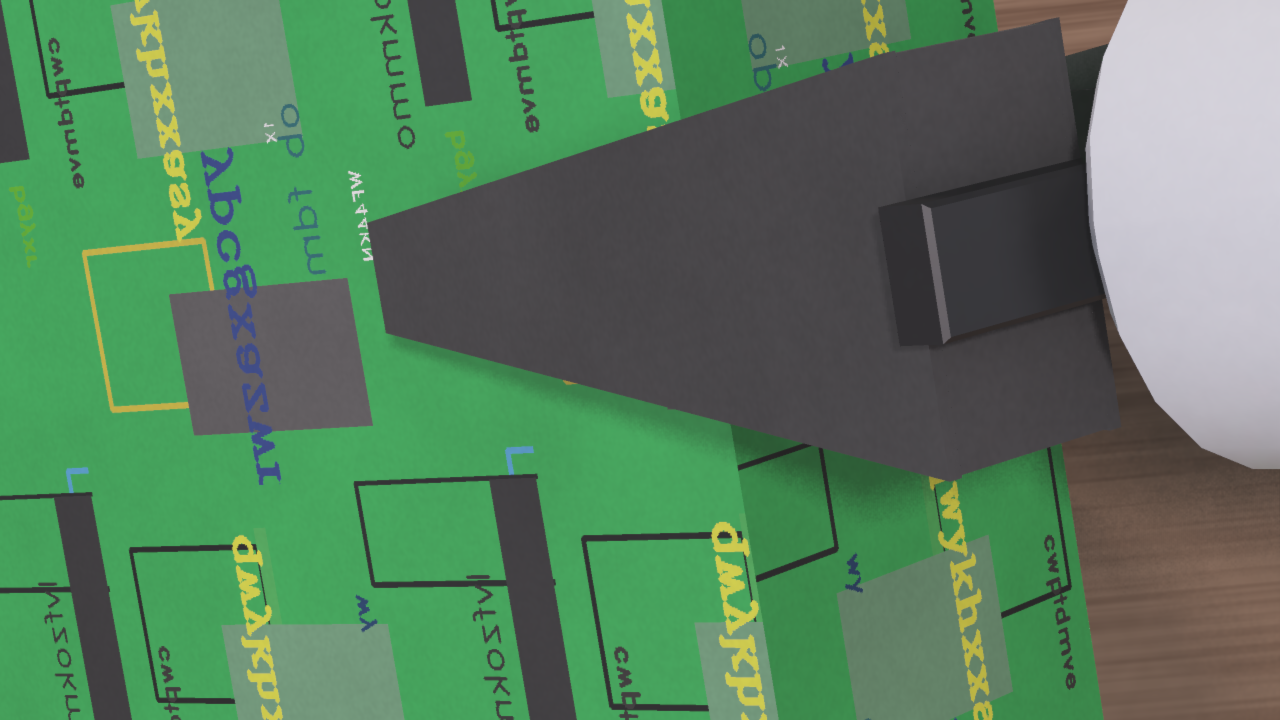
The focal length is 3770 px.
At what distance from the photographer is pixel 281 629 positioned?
0.452 metres

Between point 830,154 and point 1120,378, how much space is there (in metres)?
0.384

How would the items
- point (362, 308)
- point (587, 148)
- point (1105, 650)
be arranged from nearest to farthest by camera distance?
point (587, 148), point (362, 308), point (1105, 650)

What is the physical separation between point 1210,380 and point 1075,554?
13.0 cm

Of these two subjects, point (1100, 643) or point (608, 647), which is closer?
point (608, 647)

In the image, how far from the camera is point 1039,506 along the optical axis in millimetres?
441

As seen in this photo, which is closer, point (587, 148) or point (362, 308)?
point (587, 148)

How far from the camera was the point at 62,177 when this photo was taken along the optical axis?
0.462 meters

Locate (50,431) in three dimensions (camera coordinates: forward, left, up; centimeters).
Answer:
(47.3, 7.4, -0.9)

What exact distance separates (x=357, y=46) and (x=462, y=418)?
0.143 feet

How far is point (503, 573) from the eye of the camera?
426 mm

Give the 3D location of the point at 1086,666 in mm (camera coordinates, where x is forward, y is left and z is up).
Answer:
(446, -53, -36)

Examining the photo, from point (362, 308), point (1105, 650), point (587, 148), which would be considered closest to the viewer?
point (587, 148)

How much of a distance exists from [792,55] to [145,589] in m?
0.114

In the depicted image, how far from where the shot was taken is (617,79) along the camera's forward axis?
1.314ft

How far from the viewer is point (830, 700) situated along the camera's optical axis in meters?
0.410

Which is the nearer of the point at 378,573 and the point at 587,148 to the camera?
the point at 587,148

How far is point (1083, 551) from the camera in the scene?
660 millimetres

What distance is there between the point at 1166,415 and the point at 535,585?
290 mm

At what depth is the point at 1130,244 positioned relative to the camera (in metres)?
0.317

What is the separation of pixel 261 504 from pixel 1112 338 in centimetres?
29.9

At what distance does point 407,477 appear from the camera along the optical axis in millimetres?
433

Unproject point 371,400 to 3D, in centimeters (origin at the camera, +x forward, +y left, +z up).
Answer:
(43.4, 3.1, -0.5)
